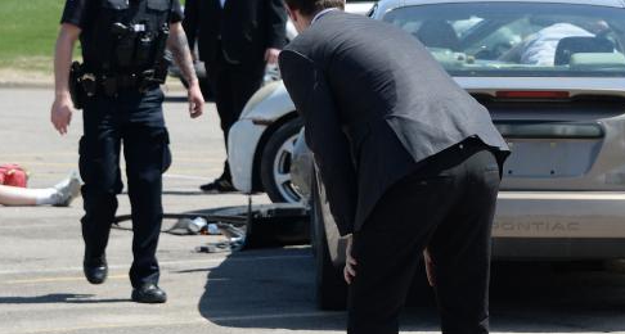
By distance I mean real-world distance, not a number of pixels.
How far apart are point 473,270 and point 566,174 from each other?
2.29 meters

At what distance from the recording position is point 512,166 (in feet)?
25.7

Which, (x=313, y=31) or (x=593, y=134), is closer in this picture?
(x=313, y=31)

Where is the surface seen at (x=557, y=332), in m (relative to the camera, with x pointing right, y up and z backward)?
(1.02, -0.69, -7.97)

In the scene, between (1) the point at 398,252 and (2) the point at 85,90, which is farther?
(2) the point at 85,90

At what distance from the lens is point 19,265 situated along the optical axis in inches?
396

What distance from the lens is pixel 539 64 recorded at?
832 cm

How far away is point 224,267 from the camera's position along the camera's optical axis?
32.3 feet

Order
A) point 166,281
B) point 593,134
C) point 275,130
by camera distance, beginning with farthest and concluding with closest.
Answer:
point 275,130, point 166,281, point 593,134

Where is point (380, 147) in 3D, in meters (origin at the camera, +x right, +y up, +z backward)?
(0.19, 0.06, -5.34)

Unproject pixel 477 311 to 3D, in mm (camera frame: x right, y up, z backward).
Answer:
(488, -427, -5643)

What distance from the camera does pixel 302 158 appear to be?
8128 mm

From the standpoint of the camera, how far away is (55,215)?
12.2 meters

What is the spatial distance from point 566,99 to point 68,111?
7.35 ft

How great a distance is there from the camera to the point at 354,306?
18.2 ft

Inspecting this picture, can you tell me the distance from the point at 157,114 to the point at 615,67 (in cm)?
208

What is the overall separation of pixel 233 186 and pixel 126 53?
4.60 m

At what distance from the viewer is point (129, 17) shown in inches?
337

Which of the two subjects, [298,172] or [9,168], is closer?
[298,172]

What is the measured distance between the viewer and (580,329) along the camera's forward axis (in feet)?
26.4

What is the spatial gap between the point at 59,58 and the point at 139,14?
410mm

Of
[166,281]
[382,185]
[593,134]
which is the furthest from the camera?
[166,281]

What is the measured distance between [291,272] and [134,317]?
4.89ft
